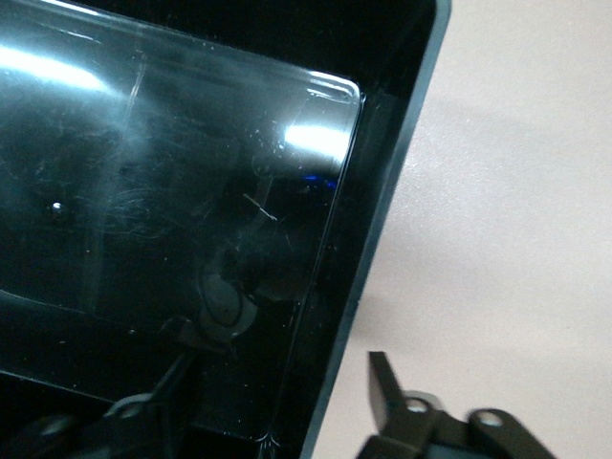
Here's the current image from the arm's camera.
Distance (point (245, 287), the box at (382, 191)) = 0.125 m.
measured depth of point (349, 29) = 0.145 m.
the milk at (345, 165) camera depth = Not in view.
